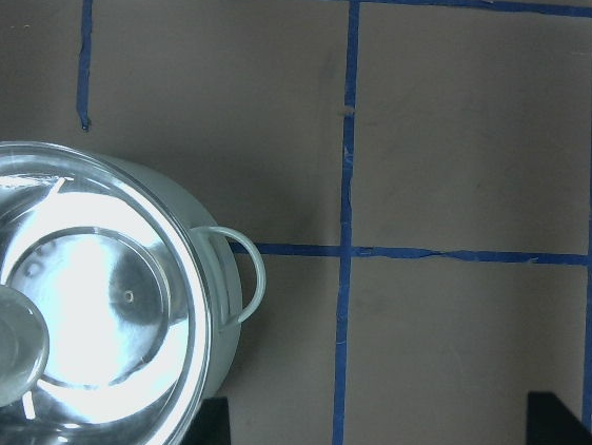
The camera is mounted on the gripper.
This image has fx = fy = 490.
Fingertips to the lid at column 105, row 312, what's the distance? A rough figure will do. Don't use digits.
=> thirty-two centimetres
